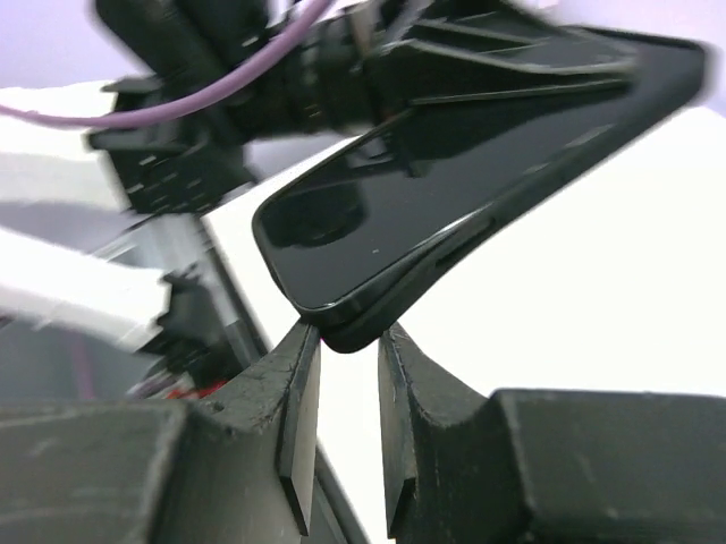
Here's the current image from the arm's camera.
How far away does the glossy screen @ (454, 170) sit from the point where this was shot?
14.0 centimetres.
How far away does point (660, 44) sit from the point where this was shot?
14.1 centimetres.
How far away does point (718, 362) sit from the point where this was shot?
45.6 centimetres.
